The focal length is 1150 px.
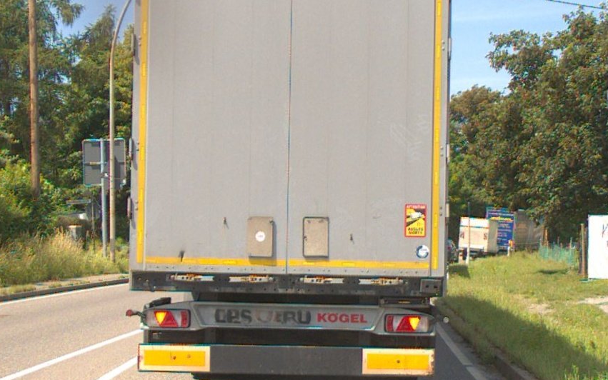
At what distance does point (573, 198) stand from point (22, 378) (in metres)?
26.7

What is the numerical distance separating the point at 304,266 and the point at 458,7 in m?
2.28

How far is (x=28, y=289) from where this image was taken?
24.8 meters

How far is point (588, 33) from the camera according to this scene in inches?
1516

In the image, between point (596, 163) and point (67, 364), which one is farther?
point (596, 163)

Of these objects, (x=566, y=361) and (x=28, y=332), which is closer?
(x=566, y=361)

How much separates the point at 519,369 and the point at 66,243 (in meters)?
22.6

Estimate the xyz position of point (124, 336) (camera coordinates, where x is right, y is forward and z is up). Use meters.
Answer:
(-2.53, 16.33, -1.98)

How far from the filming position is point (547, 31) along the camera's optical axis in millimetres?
44448

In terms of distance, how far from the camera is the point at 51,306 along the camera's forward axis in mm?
22208

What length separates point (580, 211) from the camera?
3877cm

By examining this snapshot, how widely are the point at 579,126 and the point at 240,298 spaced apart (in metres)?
27.4

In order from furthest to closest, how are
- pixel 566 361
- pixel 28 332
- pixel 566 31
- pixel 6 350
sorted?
pixel 566 31
pixel 28 332
pixel 6 350
pixel 566 361

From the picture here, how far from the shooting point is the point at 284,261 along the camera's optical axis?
9109mm

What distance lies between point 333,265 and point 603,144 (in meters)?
28.6

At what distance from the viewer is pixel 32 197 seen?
114 ft

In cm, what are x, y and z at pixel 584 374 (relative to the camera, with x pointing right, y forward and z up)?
(259, 1055, -162)

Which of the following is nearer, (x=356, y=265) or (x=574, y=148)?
(x=356, y=265)

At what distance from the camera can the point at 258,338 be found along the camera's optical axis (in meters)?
9.75

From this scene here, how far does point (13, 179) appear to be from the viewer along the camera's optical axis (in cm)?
3380

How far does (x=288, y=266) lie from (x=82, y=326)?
9.49 m

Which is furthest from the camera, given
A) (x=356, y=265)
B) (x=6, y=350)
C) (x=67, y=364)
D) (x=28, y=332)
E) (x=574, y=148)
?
(x=574, y=148)

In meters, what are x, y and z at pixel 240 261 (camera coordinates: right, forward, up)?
(-0.50, 9.18, -0.55)
